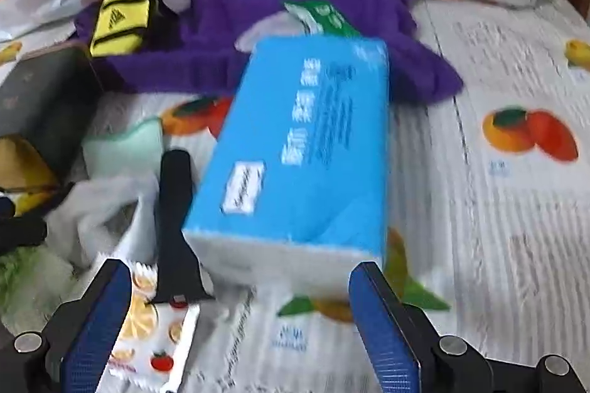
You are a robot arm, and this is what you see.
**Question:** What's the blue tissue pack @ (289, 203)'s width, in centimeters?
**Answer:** 8

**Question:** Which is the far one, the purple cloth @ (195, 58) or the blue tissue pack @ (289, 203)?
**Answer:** purple cloth

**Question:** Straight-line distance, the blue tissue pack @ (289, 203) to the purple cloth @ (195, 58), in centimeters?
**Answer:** 18

